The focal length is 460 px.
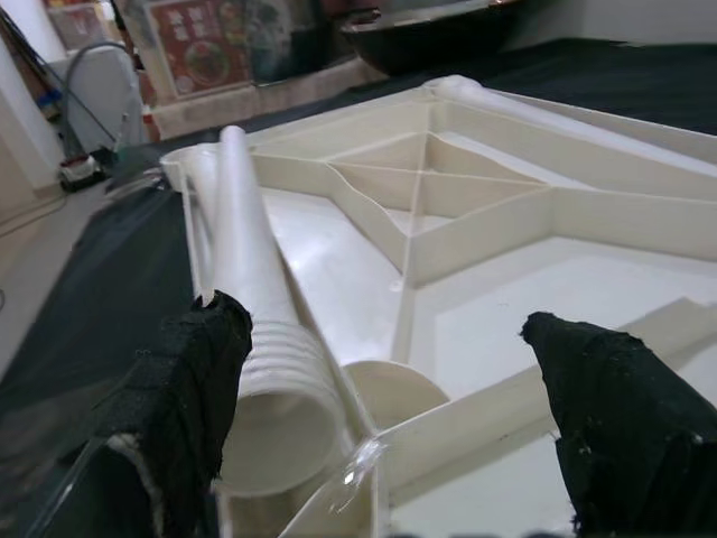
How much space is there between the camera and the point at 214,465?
82 mm

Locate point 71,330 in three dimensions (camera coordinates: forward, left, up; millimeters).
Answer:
(292, 187, -38)

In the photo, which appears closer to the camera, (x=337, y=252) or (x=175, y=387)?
(x=175, y=387)

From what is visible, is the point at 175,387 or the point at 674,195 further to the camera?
the point at 674,195

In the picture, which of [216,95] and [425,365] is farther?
[216,95]

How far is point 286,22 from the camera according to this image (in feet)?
3.25

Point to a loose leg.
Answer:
(263, 359)

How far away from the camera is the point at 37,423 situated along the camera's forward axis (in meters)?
0.22

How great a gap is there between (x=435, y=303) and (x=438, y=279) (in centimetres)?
2.1

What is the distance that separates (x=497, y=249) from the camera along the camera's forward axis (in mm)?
269

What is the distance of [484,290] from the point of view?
24.4 cm

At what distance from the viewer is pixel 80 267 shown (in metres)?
0.37

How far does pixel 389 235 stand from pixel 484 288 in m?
0.07

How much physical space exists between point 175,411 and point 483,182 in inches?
10.27

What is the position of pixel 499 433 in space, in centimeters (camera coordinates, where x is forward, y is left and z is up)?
(15.6, -4.6, -5.5)

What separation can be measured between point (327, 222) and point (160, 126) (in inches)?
31.31

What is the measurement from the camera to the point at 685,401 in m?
0.06

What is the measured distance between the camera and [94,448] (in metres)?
0.06
